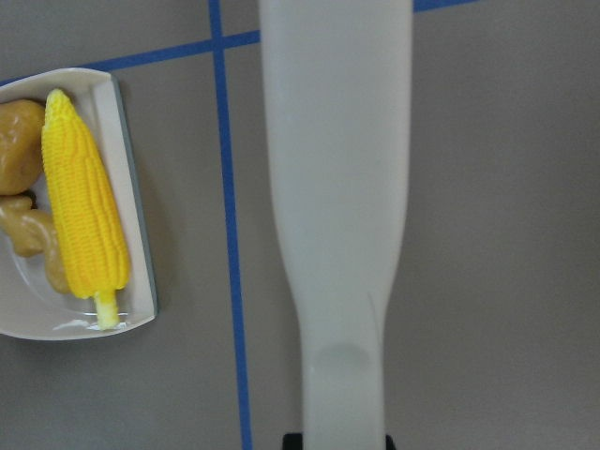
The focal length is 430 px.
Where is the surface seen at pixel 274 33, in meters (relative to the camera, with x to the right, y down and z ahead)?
(-0.007, -0.049, 0.112)

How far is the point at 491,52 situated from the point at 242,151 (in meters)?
0.203

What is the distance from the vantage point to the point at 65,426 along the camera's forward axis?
43.3 centimetres

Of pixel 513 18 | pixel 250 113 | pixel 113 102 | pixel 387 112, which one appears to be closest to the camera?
pixel 387 112

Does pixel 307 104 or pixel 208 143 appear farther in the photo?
pixel 208 143

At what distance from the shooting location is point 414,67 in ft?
1.065

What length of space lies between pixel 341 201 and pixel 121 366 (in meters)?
0.377

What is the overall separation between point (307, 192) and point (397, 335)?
26.3cm

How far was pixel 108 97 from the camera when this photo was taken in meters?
0.386

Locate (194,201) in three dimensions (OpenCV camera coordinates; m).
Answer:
(-0.093, -0.020, 0.377)

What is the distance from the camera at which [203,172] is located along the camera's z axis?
1.223 ft

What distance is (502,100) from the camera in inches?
12.26

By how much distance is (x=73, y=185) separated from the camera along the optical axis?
360 millimetres

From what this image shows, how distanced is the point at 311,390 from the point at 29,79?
40.5 centimetres

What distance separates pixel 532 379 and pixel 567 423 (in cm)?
4.0

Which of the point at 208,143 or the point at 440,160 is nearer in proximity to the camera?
the point at 440,160

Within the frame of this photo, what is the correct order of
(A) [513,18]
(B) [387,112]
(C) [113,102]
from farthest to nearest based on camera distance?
(C) [113,102]
(A) [513,18]
(B) [387,112]

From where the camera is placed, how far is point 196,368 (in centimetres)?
39.0

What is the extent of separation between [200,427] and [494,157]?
0.338 metres

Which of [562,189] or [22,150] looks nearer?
[562,189]

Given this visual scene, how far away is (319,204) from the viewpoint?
11.2cm

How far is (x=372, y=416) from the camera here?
117 mm

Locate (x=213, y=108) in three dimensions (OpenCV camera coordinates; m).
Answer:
(-0.074, -0.097, 0.366)
